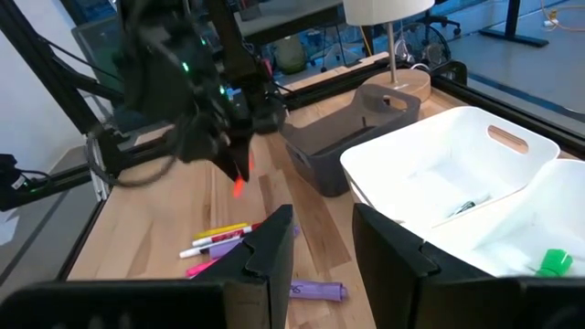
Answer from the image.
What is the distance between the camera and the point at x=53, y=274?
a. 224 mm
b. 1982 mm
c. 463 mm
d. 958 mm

c.

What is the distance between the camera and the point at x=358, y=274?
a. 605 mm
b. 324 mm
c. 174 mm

b.

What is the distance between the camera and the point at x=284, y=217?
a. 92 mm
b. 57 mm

a.

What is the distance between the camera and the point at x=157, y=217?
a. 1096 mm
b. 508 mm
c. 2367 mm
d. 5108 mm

b.

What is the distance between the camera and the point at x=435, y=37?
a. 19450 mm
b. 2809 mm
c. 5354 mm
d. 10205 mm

b.

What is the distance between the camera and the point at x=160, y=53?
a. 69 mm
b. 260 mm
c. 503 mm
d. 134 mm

b.

